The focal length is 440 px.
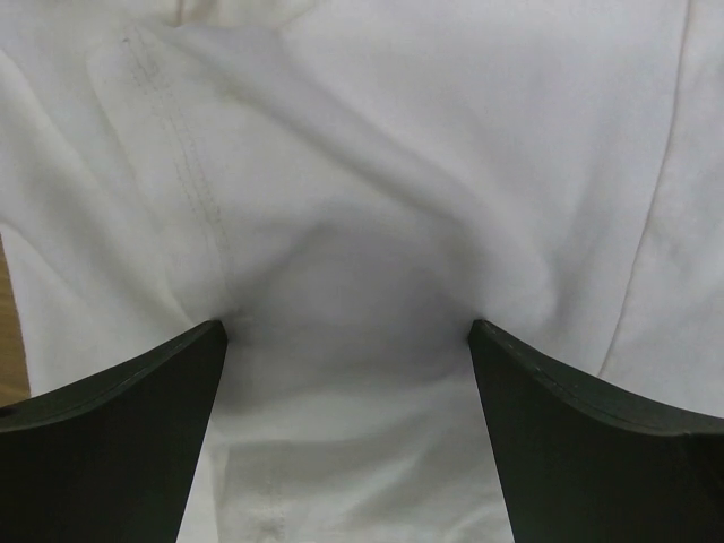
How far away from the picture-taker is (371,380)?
155 millimetres

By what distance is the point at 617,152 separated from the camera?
13.3cm

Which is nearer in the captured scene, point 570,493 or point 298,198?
point 570,493

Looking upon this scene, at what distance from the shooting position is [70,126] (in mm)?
136

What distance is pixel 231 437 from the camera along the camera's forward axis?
163mm

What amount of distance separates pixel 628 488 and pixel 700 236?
109 millimetres

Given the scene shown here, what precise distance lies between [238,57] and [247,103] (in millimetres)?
12

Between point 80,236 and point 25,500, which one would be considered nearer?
point 25,500

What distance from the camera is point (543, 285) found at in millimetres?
143

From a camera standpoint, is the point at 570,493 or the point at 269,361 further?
the point at 269,361

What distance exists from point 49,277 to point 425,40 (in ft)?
0.472

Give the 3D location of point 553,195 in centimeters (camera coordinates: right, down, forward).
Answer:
(5.8, -2.5, 13.5)

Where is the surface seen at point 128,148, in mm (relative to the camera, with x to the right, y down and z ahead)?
(-72, -39, 134)

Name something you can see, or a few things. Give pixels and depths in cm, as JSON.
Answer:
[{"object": "cream shirt", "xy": [373, 170], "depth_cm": 13.1}]

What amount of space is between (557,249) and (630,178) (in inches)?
1.19

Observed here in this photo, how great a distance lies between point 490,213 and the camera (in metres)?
0.134

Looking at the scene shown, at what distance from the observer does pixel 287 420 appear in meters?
0.160

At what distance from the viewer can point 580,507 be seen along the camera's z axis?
7.6 cm
